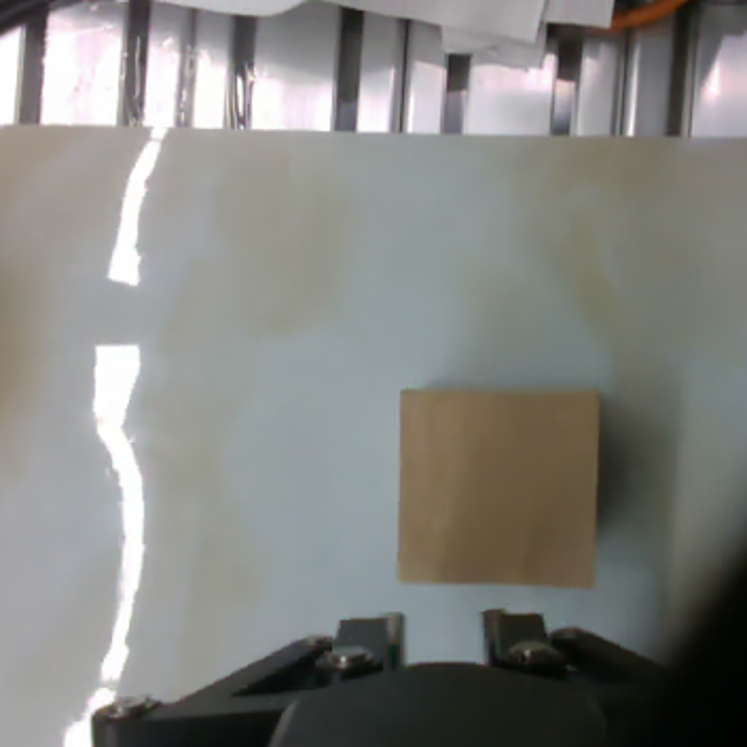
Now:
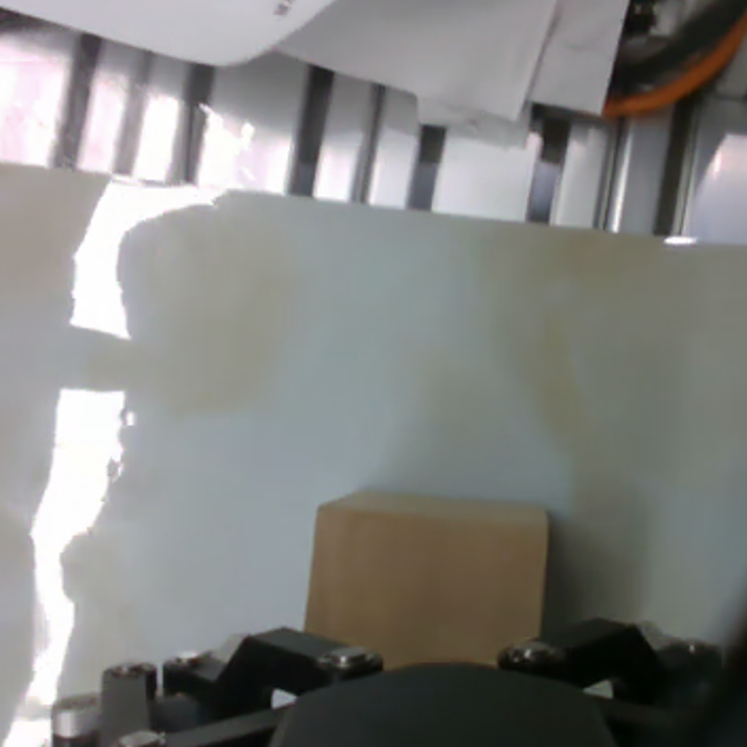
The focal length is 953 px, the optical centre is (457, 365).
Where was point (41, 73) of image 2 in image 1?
[99, 40]
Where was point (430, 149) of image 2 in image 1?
[457, 76]
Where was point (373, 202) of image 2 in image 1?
[410, 130]
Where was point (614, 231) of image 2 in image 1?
[630, 136]
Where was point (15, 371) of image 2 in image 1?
[110, 310]
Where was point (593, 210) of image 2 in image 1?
[610, 119]
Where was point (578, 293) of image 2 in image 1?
[601, 194]
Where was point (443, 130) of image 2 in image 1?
[467, 57]
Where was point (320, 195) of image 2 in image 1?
[362, 129]
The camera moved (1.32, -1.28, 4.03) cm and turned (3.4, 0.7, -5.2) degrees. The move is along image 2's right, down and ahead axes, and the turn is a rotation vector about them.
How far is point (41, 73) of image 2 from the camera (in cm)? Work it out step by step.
Match in image 1: (99, 40)
Lens distortion: small
Corrected for the turn = (99, 40) rotated by (-3.4, -0.7, 5.2) degrees = (121, 70)
Disparity in x = 121 - 41 = 80 px
Pixels from centre = 121 - 457 = -336 px
Depth = (focal length · move right - pixels from centre · move ahead) / disparity = (953 · 1.32 - (-336) · 4.03) / 80 = (1257.96 - (-1354.08)) / 80 = 2612.04 / 80 = 32.7 cm
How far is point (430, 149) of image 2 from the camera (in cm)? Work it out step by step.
Match in image 1: (457, 76)
Lens distortion: small
Corrected for the turn = (457, 76) rotated by (-3.4, -0.7, 5.2) degrees = (469, 137)
Disparity in x = 469 - 430 = 39 px
Pixels from centre = 469 - 457 = 12 px
Depth = (focal length · move right - pixels from centre · move ahead) / disparity = (953 · 1.32 - 12 · 4.03) / 39 = (1257.96 - 48.36) / 39 = 1209.6 / 39 = 31.0 cm
